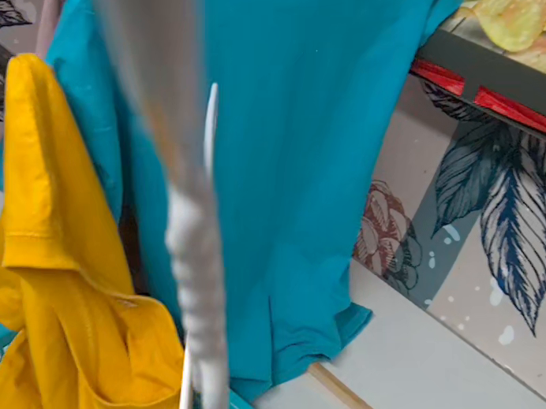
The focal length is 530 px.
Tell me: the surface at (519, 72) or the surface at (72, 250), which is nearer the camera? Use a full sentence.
Of the surface at (519, 72) and the surface at (72, 250), the camera is closer to the surface at (72, 250).

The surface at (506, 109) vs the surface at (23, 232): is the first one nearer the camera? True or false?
False.

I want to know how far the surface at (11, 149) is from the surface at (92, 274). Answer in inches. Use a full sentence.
Taking depth into account, the surface at (11, 149) and the surface at (92, 274) are 3.9 inches apart.

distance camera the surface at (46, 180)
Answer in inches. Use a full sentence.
The surface at (46, 180) lies at roughly 13.4 inches from the camera.

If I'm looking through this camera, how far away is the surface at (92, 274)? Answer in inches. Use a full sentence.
From where the picture was taken, the surface at (92, 274) is about 15.1 inches away.

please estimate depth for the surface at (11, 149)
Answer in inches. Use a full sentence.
From where the picture was taken, the surface at (11, 149) is about 13.5 inches away.

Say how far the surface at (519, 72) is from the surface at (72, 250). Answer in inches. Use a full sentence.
The surface at (519, 72) and the surface at (72, 250) sit about 17.1 inches from each other.

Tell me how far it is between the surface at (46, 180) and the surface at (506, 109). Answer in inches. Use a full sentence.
The direct distance between the surface at (46, 180) and the surface at (506, 109) works out to 17.6 inches.

